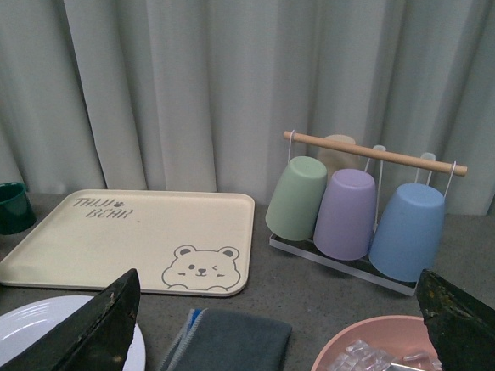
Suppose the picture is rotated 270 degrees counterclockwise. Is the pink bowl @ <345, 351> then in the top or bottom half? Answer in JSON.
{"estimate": "bottom"}

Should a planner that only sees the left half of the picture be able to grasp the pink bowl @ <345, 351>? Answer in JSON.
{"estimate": "no"}

